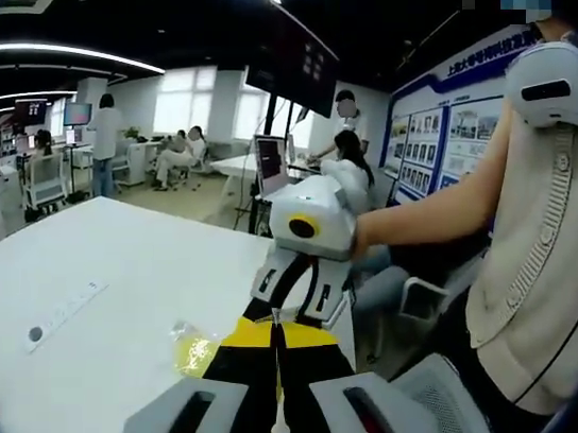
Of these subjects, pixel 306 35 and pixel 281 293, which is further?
pixel 306 35

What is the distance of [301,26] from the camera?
647 millimetres

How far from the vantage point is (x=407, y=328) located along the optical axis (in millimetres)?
1069

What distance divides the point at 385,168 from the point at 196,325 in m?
4.278

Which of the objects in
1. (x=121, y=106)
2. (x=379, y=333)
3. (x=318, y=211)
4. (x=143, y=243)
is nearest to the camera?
(x=318, y=211)

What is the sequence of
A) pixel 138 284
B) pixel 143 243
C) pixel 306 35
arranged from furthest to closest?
pixel 306 35, pixel 143 243, pixel 138 284

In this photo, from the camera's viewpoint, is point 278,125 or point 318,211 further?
point 278,125

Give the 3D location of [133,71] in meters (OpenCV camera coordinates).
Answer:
(-3.943, -3.783, 3.837)

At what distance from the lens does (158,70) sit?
386.5 centimetres

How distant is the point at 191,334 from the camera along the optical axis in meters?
0.351

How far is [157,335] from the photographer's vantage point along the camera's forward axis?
1.058 feet

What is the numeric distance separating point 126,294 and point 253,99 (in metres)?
4.838

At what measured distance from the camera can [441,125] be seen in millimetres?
1945

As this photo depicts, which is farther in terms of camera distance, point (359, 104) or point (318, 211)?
point (359, 104)

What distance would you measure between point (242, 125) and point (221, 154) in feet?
2.556

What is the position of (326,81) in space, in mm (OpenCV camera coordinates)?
(190, -653, 937)

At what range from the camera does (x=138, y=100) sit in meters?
4.248

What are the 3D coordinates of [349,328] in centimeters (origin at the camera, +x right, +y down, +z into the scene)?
(13.6, 24.8, 44.4)

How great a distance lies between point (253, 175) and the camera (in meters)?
2.081

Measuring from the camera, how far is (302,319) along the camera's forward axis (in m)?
0.194

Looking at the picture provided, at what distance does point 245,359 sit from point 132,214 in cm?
92.7

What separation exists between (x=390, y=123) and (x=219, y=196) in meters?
3.493

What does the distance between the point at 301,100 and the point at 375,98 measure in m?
4.031
